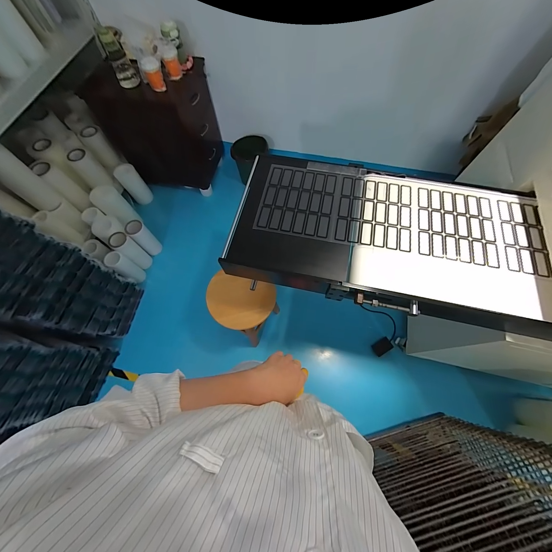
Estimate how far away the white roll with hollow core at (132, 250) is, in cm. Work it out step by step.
Edge pixels: (110, 235), (152, 263)
True size ≈ 30.7 cm
Size in pixels = √((152 - 110)² + (263 - 235)²) = 50 px
Focal length ≈ 230 px
Distance from the camera = focal length · true size / size in pixels = 230 · 30.7 / 50 = 141.2 cm
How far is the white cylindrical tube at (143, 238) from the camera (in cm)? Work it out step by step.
Edge pixels: (128, 222), (159, 253)
True size ≈ 28.0 cm
Size in pixels = √((159 - 128)² + (253 - 222)²) = 44 px
Distance from the camera = focal length · true size / size in pixels = 230 · 28.0 / 44 = 146.4 cm
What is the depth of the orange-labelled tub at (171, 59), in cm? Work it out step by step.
Edge pixels: (166, 44), (176, 80)
True size ≈ 19.6 cm
Size in pixels = √((176 - 166)² + (80 - 44)²) = 37 px
Distance from the camera = focal length · true size / size in pixels = 230 · 19.6 / 37 = 121.8 cm
